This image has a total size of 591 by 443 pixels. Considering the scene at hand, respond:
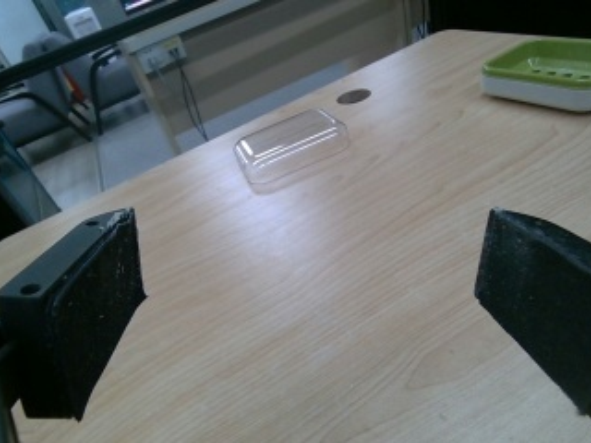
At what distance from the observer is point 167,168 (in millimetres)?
580

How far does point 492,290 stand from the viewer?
0.319 feet

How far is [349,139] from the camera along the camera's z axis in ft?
1.623

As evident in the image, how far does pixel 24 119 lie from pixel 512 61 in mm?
2816

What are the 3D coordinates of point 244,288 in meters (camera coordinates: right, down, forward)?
(-0.044, 0.057, 0.337)

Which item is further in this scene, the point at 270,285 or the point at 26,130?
the point at 26,130

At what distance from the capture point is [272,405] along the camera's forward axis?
24.9 cm

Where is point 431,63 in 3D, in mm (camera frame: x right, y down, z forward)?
(205, -240, 623)

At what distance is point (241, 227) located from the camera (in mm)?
410

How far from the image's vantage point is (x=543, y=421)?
20.7 cm

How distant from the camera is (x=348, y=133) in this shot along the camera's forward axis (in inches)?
19.25

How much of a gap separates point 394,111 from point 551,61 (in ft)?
0.582

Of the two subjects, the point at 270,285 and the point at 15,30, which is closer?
the point at 270,285

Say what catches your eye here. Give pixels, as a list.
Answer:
- clear plastic lid [294, 144]
- green soap dish [569, 72]

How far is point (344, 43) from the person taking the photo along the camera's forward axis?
1.625 meters

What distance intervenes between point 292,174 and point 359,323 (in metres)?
0.228

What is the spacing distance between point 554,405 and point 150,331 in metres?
0.276

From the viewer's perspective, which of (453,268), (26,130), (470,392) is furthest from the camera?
(26,130)
